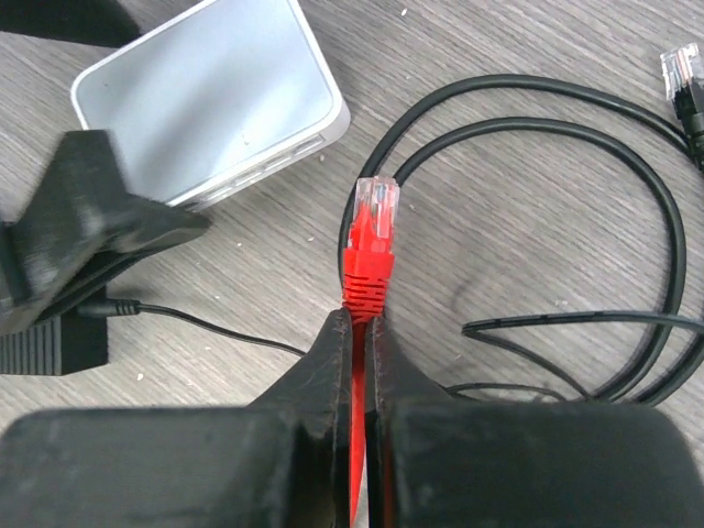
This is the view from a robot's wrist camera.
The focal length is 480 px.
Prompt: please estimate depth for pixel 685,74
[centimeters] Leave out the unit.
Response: 16.6

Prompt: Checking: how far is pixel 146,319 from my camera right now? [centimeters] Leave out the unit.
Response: 22.2

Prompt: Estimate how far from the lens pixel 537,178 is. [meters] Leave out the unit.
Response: 0.192

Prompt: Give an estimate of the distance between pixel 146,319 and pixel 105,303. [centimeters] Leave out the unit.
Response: 1.9

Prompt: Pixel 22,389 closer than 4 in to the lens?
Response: no

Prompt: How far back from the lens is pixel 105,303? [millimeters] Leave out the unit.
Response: 211

